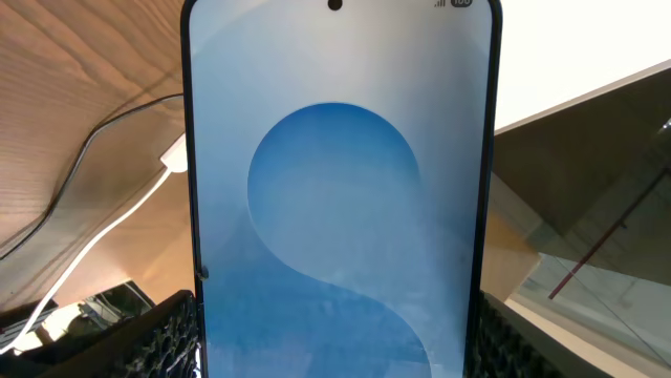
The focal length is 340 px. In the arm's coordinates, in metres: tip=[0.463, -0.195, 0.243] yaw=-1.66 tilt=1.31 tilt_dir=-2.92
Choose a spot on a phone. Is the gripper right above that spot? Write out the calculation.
Phone: at (341, 88)
Spot straight below the gripper: (334, 310)
Error right in the image ≈ 0.045 m
Error up in the image ≈ 0.011 m
Image right, in the arm's axes = (cos(yaw), sin(yaw)) = (cos(-1.66), sin(-1.66)) = (-0.089, -0.996)
Image up, in the arm's axes = (-sin(yaw), cos(yaw)) = (0.996, -0.089)
Move = error right · image right + error up · image up = 0.045 · (-0.089, -0.996) + 0.011 · (0.996, -0.089) = (0.007, -0.046) m
Target = tip + move = (0.463, -0.195) + (0.007, -0.046) = (0.470, -0.241) m
Length of the move = √(0.007² + (-0.046)²) = 0.047 m
Lined up (within 0.02 m)? 0.047 ≥ 0.02, so no
